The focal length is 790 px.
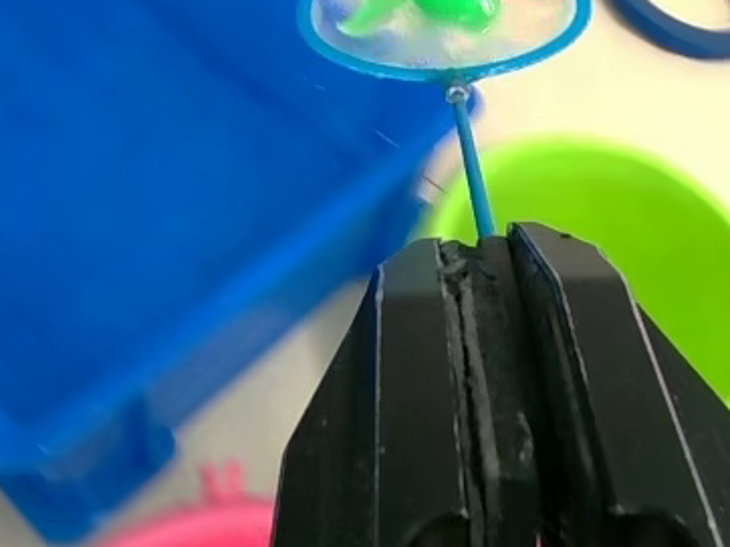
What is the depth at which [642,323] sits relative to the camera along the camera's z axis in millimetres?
69

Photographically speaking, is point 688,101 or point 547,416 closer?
point 547,416

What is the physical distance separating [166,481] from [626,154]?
7.38 inches

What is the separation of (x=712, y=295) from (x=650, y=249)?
2.8cm

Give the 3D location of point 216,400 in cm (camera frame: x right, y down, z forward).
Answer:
(-5.0, 4.2, 28.0)

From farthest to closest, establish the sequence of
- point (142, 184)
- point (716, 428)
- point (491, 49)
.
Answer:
point (142, 184)
point (491, 49)
point (716, 428)

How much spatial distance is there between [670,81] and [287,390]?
274 mm

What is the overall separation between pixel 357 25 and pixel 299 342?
0.402 ft

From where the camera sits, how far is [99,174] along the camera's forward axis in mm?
316

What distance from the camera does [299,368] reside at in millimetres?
289

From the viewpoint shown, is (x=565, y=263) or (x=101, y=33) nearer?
(x=565, y=263)

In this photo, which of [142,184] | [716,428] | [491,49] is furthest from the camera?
[142,184]

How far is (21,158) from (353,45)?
17.1 cm

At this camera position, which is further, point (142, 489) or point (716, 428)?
point (142, 489)

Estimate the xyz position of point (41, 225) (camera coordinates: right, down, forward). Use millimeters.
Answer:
(-119, -19, 301)

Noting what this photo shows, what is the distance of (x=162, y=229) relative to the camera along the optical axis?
0.306 metres

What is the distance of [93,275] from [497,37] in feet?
0.559

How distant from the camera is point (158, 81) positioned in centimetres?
34.5

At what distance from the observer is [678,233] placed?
0.890 feet

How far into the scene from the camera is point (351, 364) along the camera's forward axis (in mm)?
70

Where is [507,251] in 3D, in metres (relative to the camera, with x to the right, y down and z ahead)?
(0.016, -0.003, 0.087)

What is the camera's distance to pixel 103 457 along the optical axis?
0.231 m

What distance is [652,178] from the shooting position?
0.268 metres
